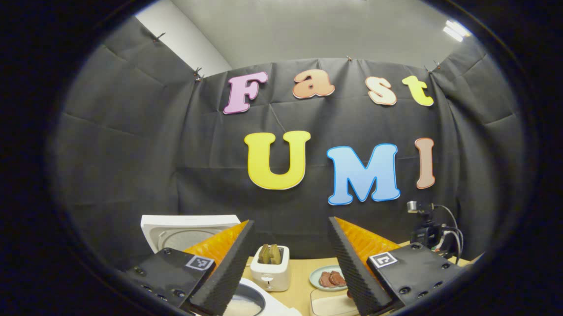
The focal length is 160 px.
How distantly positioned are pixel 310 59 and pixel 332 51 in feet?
4.680

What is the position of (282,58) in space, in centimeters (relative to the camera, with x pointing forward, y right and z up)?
(204.9, -0.6, 179.9)

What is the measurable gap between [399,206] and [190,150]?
4.070 ft

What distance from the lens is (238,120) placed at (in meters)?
0.892

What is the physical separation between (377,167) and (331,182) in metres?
0.240

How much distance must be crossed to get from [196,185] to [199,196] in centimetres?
7.9

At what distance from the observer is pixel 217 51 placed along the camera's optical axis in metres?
1.740

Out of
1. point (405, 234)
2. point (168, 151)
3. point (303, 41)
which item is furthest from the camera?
point (303, 41)

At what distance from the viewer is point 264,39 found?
1618 millimetres

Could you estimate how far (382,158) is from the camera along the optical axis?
648mm

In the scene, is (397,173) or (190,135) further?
(190,135)

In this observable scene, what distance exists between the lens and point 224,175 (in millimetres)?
825

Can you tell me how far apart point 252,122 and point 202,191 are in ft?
1.811

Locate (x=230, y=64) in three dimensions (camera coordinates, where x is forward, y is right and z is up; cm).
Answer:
(216.2, -90.2, 182.8)

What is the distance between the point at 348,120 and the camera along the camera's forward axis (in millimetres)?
739

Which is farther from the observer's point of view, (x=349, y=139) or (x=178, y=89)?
(x=178, y=89)

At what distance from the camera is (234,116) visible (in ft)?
2.968

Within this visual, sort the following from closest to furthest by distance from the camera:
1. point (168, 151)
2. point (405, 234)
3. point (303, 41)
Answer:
point (405, 234), point (168, 151), point (303, 41)

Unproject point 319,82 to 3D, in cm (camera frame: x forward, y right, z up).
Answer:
(83.4, 22.5, 51.8)

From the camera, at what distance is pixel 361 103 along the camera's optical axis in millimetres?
734

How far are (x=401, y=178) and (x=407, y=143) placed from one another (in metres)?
0.213

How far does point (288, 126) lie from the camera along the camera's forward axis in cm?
82.6
